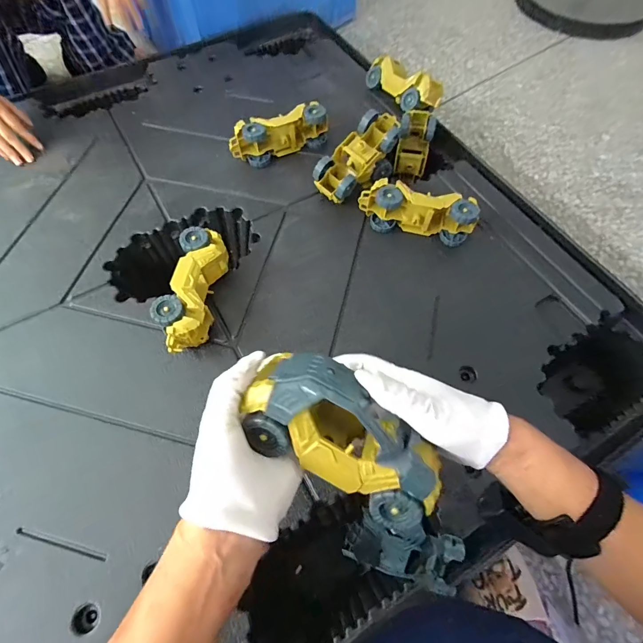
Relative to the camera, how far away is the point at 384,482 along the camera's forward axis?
25.6cm

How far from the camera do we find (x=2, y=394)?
448 millimetres

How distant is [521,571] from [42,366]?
0.66 metres

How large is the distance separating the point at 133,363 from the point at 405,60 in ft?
3.42

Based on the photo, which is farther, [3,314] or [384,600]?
[3,314]

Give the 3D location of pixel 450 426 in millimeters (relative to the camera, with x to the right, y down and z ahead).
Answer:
(94, 76, 257)

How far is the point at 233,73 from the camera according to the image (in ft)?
2.41

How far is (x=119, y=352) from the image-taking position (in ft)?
1.55

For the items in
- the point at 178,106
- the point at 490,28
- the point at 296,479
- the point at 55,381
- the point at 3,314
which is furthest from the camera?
the point at 490,28

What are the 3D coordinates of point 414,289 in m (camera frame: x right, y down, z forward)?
(0.137, -0.046, 0.519)

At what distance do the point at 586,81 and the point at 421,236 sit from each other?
0.76m

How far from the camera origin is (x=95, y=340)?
18.76 inches

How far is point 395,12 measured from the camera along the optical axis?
1042mm

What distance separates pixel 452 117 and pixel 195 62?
612 mm

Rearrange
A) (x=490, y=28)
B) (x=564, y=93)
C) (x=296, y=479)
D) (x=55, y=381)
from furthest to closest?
1. (x=490, y=28)
2. (x=564, y=93)
3. (x=55, y=381)
4. (x=296, y=479)

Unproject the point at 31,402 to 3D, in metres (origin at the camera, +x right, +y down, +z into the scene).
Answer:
(-0.361, 0.101, 0.442)

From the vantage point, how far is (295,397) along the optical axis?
246mm

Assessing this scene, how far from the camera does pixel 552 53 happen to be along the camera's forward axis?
3.109 ft

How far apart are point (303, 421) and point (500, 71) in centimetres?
111.4

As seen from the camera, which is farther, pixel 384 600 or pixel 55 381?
pixel 55 381

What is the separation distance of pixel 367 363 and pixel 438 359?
0.20 m

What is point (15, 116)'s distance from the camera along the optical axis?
2.002 ft
